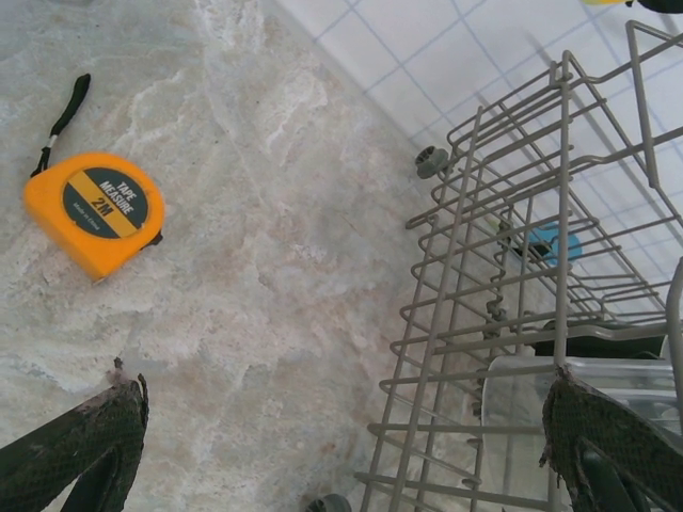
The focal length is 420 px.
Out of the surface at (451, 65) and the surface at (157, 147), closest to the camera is the surface at (157, 147).
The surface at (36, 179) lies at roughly 205 mm from the camera.
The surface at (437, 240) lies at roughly 422 mm from the camera.
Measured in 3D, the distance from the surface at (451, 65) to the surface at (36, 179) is 364 mm.
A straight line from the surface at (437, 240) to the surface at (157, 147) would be 270 mm long.
